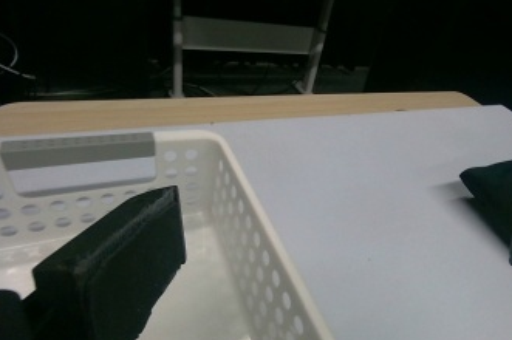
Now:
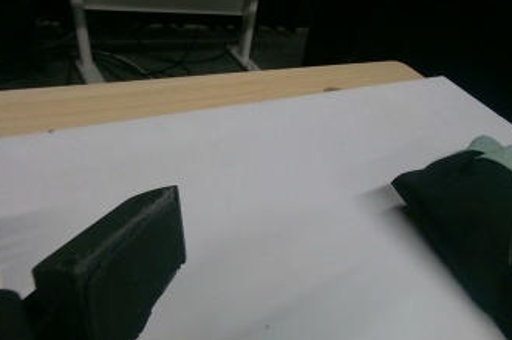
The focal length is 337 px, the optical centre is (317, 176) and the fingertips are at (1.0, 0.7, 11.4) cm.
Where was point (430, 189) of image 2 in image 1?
[494, 181]
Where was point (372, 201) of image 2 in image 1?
[441, 192]
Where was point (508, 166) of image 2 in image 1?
out of view
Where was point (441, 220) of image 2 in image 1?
[503, 204]
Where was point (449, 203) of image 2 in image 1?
[509, 191]
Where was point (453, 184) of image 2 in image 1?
out of view
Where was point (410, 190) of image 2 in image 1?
[476, 181]
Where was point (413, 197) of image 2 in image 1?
[479, 186]
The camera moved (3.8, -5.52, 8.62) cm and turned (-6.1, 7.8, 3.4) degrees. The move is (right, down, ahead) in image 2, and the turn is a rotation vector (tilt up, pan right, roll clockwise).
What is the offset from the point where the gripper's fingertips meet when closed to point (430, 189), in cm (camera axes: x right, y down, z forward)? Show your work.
Same point in image 1: (494, 181)
Lens distortion: small
Corrected for the turn = (494, 181) rotated by (6.1, -7.8, -3.4) degrees = (439, 137)
Shift in y = 137 - 189 = -52 px
Pixels from centre = 137 - 176 = -39 px
Depth = (focal length * move down - pixels from centre * move ahead) / shift = (337 * (-5.52) - (-39) * 8.62) / (-52) = (-1860.24 - (-336.18)) / (-52) = -1524.06 / (-52) = 29.3 cm
Right of the camera = (x - centre x) * depth / focal length = (430 - 317) * 29.3 / 337 = 9.8 cm
Down from the camera = (y - centre y) * depth / focal length = (189 - 176) * 29.3 / 337 = 1.1 cm
Offset = (right, down, depth) - fingertips = (9.8, 1.1, 29.3) - (1.0, 0.7, 11.4) = (8.8, 0.4, 17.9) cm
Between the fingers? no
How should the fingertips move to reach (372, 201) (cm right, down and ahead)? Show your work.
Same point in image 1: (441, 192)
Lens distortion: small
Corrected for the turn = (441, 192) rotated by (6.1, -7.8, -3.4) degrees = (391, 150)
Shift in y = 150 - 201 = -51 px
Pixels from centre = 150 - 176 = -26 px
Depth = (focal length * move down - pixels from centre * move ahead) / shift = (337 * (-5.52) - (-26) * 8.62) / (-51) = (-1860.24 - (-224.12)) / (-51) = -1636.12 / (-51) = 32.1 cm
Right of the camera = (x - centre x) * depth / focal length = (372 - 317) * 32.1 / 337 = 5.2 cm
Down from the camera = (y - centre y) * depth / focal length = (201 - 176) * 32.1 / 337 = 2.4 cm
Offset = (right, down, depth) - fingertips = (5.2, 2.4, 32.1) - (1.0, 0.7, 11.4) = (4.2, 1.7, 20.7) cm
Between the fingers? no
